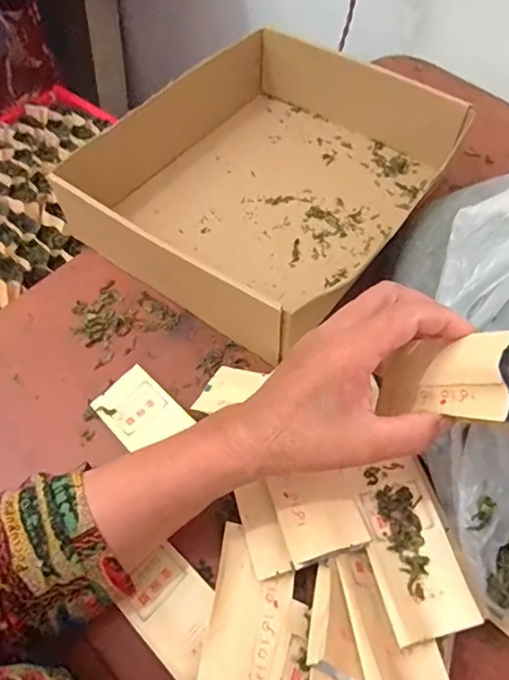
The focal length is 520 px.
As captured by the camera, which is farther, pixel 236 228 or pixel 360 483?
pixel 236 228

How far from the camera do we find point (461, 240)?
1.130 ft

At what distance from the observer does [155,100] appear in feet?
1.718

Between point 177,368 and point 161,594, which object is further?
point 177,368

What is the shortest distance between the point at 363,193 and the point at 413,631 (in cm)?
41.1

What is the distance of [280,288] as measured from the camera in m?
0.487

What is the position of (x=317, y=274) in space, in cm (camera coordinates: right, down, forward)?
(6.1, -6.2, 49.8)

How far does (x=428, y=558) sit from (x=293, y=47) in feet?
1.765

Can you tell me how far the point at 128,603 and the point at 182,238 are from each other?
329mm

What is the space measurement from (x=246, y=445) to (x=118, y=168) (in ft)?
1.152

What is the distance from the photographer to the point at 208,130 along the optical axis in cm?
60.5

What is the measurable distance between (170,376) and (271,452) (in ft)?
0.577

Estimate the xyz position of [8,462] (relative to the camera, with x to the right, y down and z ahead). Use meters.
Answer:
(-0.198, 0.098, 0.416)

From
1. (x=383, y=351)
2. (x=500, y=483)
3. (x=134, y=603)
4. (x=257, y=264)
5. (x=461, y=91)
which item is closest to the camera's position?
(x=383, y=351)

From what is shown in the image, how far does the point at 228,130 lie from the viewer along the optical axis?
2.002ft

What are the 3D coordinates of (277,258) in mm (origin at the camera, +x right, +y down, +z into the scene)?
(22, -79, 505)

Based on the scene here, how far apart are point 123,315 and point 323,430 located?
10.50 inches

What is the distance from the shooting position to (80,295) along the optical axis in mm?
494

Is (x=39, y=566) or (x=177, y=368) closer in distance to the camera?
(x=39, y=566)

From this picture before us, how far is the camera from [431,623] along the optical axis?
308mm

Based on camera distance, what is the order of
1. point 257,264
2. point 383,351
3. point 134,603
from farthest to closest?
point 257,264 → point 134,603 → point 383,351

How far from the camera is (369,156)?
1.909ft

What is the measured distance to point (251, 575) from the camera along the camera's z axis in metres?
0.347
